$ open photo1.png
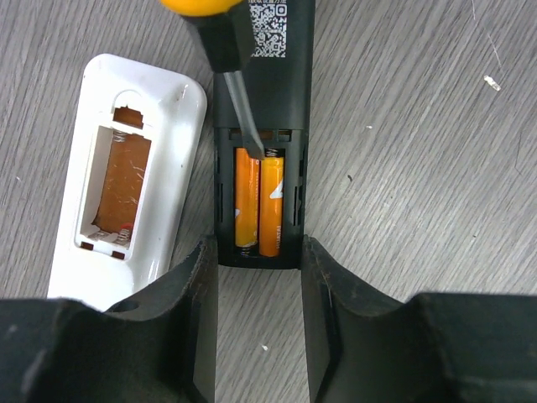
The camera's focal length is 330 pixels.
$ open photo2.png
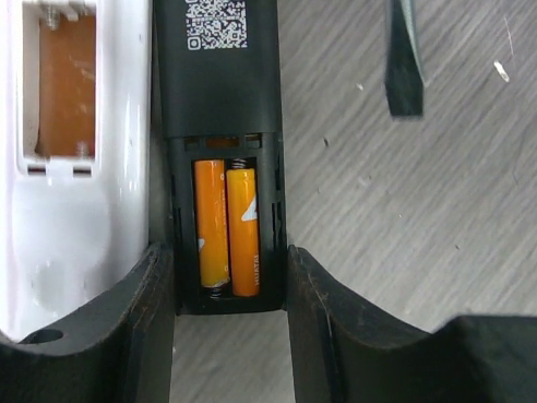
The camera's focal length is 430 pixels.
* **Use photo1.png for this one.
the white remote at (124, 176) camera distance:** 140 mm
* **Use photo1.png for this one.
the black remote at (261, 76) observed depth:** 128 mm
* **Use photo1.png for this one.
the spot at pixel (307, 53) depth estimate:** 128 mm
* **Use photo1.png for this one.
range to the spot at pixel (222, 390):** 168 mm
